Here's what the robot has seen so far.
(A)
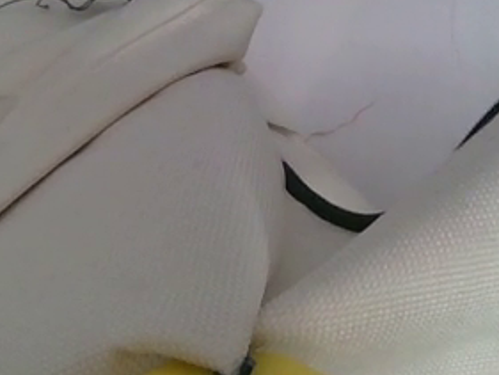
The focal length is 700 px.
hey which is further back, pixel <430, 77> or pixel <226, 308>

pixel <430, 77>

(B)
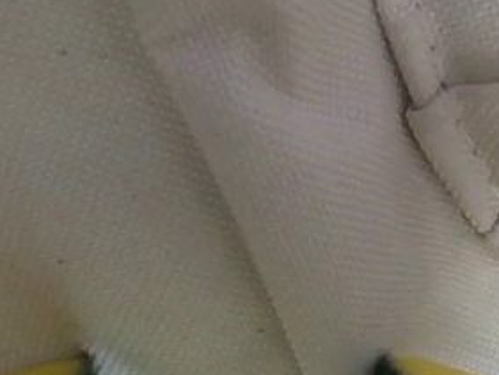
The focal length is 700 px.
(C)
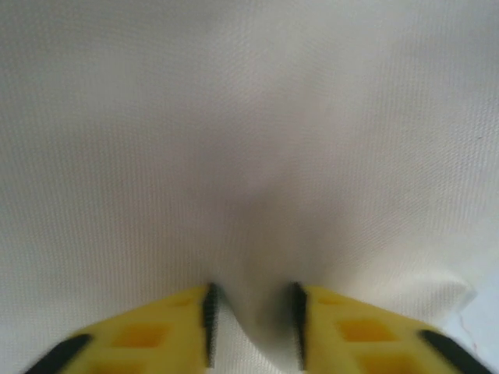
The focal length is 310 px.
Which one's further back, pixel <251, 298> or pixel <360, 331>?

pixel <251, 298>

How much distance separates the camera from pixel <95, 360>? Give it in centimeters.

5.6

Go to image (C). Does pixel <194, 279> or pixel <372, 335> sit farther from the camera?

pixel <194, 279>

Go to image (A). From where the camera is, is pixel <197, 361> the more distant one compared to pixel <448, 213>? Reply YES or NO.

NO

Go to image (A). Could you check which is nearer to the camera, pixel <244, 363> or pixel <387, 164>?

pixel <244, 363>

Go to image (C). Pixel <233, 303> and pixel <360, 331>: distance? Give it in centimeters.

3.7

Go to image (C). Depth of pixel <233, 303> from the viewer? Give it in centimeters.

9.2

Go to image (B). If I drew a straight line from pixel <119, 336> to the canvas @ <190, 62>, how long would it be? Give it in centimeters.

3.8

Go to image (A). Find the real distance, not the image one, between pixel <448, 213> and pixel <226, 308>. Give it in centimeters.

4.0

